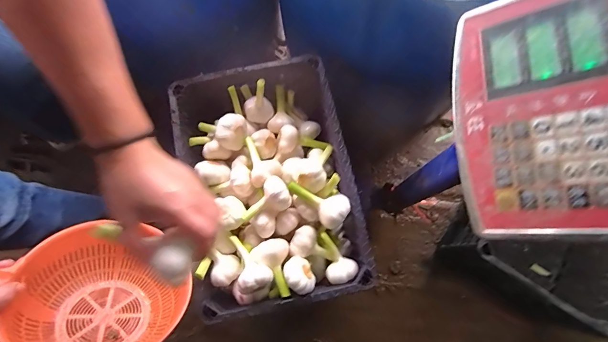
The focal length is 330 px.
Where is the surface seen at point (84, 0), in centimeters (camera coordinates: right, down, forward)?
(-17.6, -13.7, 26.3)

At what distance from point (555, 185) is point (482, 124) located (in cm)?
8.2

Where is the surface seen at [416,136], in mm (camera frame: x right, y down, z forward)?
(319, -97, 928)

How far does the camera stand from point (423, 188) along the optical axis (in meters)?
0.587

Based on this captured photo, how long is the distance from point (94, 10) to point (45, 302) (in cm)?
36.7

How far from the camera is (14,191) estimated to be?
1.610 feet

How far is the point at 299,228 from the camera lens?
57.6 centimetres

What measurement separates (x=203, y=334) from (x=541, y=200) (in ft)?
2.656

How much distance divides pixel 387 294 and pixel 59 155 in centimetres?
99.5

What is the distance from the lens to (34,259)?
1.306 feet

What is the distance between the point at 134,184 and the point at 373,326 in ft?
2.364

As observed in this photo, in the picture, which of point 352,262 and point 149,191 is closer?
point 149,191

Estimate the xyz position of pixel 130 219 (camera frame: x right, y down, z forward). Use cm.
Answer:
(-15.8, 4.4, 29.7)

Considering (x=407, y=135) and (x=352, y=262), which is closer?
(x=352, y=262)

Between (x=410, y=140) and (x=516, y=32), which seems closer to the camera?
(x=516, y=32)

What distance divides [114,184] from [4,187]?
1.063 ft

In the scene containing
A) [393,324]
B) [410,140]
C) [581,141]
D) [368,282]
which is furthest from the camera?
[410,140]

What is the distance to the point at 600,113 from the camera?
0.852ft

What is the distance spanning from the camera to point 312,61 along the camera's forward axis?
621 millimetres

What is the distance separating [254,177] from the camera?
579 millimetres

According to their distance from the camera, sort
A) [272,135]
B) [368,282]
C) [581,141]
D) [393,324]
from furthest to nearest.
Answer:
[393,324] > [272,135] > [368,282] > [581,141]

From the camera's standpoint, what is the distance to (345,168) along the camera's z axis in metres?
0.580

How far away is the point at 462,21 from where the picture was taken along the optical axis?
13.76 inches
